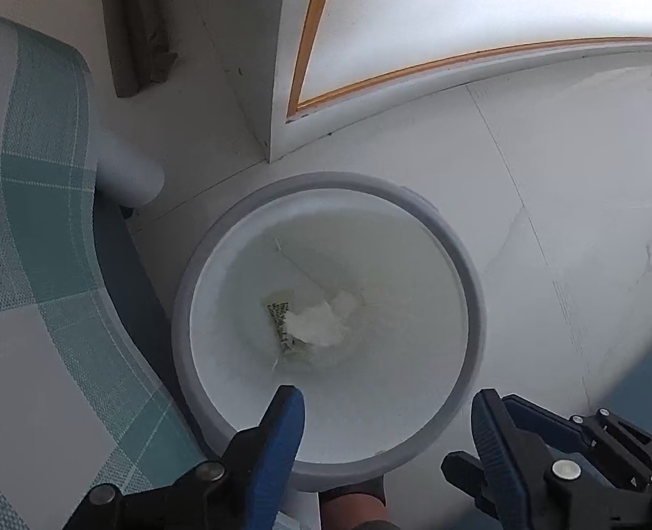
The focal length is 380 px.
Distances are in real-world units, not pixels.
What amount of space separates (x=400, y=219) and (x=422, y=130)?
0.883 ft

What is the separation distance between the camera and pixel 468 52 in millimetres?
332

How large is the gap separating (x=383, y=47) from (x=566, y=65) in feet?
1.566

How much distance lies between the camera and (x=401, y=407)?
270mm

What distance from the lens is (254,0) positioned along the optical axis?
0.183 meters

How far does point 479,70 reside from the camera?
1.320 feet

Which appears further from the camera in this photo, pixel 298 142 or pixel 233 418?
pixel 298 142

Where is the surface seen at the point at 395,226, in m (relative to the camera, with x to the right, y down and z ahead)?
(0.048, -0.027, 0.265)

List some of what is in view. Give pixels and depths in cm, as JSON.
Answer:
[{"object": "round waste bin", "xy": [236, 247], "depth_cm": 24.3}, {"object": "printed scrap", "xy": [278, 319], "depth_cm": 42.0}]

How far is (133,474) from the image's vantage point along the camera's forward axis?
0.442 feet

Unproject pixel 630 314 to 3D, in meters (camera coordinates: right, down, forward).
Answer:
(0.546, 0.078, 0.530)

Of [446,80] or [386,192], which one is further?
[446,80]

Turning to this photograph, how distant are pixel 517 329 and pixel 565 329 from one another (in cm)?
10.1

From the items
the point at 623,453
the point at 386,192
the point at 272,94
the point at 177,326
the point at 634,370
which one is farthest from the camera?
the point at 634,370

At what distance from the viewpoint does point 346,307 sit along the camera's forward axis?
0.426 metres

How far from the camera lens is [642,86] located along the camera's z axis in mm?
540

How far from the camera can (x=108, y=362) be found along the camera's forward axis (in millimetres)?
173

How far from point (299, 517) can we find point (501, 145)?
50.9cm
